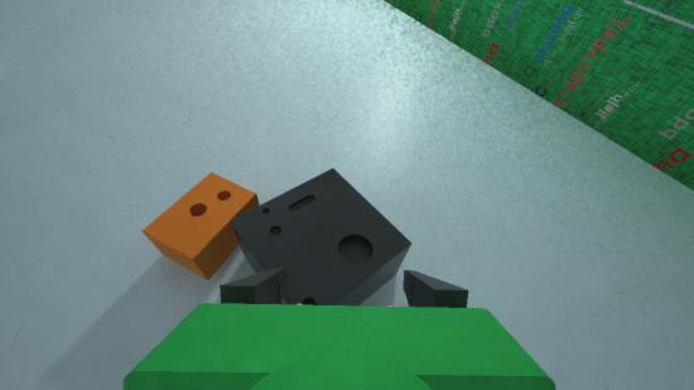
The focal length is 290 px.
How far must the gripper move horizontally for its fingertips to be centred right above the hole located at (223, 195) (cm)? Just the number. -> 13.7
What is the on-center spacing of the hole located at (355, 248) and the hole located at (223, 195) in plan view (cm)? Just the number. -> 12.5
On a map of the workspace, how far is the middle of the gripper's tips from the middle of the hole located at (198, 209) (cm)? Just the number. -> 14.0
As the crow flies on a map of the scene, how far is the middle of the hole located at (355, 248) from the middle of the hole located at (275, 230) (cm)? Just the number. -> 6.0
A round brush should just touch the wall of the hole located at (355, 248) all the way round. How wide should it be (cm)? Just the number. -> 2.5
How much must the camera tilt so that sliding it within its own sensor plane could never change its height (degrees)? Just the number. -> 41
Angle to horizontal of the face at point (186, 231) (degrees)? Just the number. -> 0
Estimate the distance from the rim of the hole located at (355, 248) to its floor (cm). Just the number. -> 0.9
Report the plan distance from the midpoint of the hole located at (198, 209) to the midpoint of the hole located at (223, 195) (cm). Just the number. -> 2.3
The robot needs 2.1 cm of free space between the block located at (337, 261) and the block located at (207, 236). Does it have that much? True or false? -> False
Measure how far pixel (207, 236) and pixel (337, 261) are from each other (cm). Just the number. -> 10.5
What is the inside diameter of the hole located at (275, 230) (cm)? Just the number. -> 0.9
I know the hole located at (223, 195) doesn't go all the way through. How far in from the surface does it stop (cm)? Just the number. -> 0.7
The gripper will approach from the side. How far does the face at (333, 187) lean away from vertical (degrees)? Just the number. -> 90
